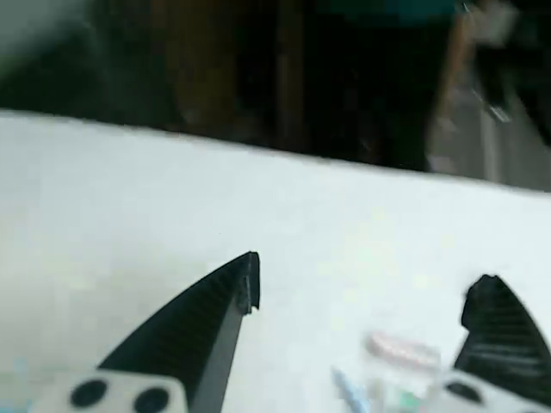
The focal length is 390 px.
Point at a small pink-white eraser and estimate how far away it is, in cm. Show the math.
Pixel: (389, 348)
Endpoints: (400, 363), (407, 341)
Size in the image = sqrt((407 - 400)^2 + (363 - 341)^2) = 23 px
Physical size: about 1.9 cm
Depth = focal length * physical size / size in the image = 390 * 1.9 / 23 = 32.2 cm
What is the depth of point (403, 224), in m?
0.403
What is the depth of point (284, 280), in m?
0.371
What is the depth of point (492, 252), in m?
0.376
